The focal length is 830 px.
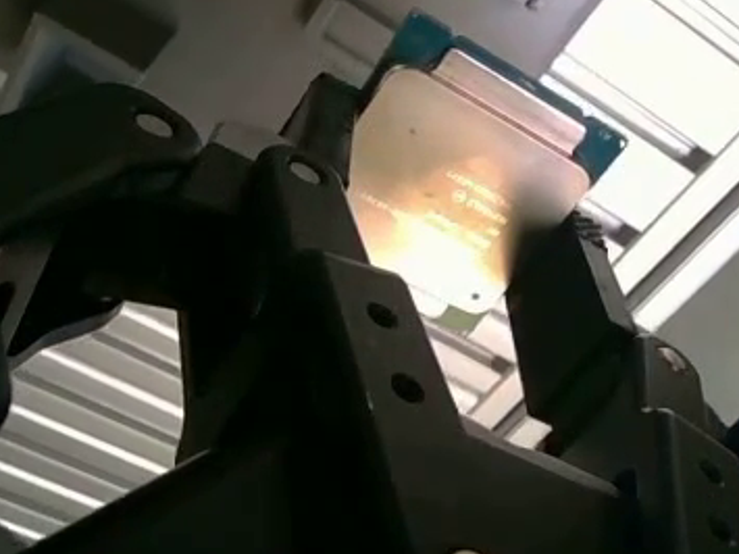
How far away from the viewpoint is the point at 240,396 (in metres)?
0.092

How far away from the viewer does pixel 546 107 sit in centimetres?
13.1

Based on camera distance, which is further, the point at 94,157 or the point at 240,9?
the point at 240,9

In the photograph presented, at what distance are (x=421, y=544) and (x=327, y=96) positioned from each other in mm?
92

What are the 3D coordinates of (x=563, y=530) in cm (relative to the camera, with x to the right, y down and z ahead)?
(1.9, 2.5, 8.2)

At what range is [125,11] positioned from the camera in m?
0.258

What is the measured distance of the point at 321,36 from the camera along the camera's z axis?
252mm

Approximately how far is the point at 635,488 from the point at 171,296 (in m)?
0.062

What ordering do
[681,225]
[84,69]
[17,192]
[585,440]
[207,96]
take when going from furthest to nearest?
[681,225], [207,96], [84,69], [585,440], [17,192]

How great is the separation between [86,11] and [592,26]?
0.158 metres

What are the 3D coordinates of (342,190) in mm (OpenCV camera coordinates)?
(-3, -12, 109)

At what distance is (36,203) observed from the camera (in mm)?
86

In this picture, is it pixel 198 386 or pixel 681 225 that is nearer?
pixel 198 386

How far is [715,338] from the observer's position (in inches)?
54.81

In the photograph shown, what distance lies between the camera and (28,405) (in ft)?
1.240

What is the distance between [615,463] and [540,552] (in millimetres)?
26

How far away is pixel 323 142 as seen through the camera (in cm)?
12.5
